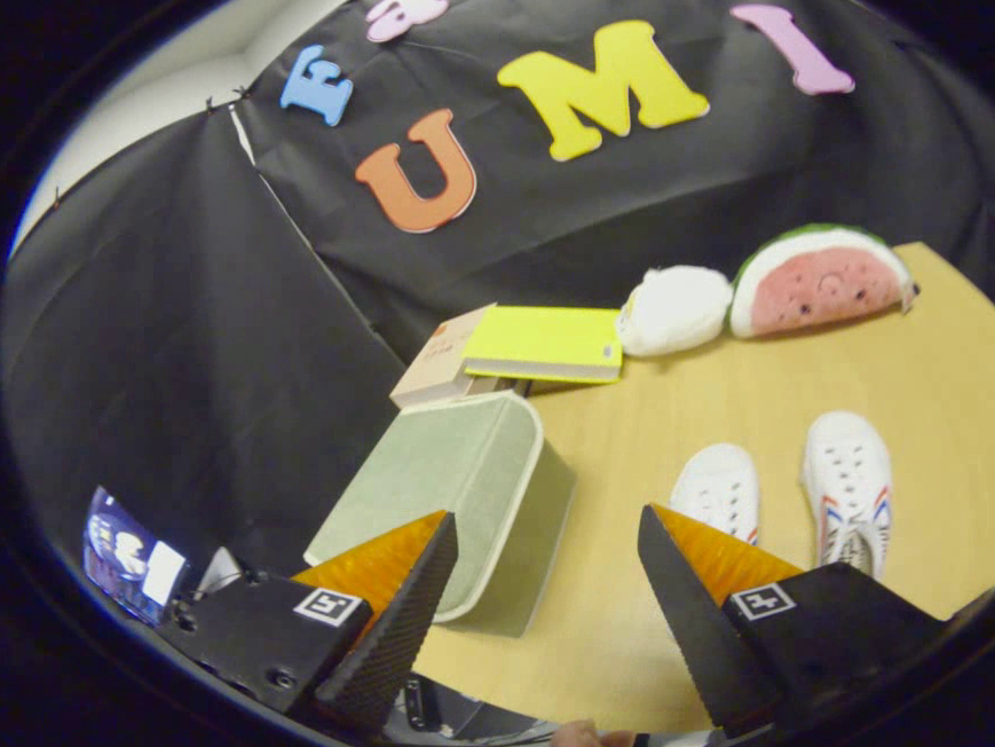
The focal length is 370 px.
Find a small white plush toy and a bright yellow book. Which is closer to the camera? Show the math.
Small white plush toy: at (672, 315), depth ≈ 48.6 cm
Bright yellow book: at (535, 344), depth ≈ 56.4 cm
Depths: 48.6 < 56.4
Closer: small white plush toy
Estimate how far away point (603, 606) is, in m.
0.255
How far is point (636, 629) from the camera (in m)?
0.222
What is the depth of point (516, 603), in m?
0.266
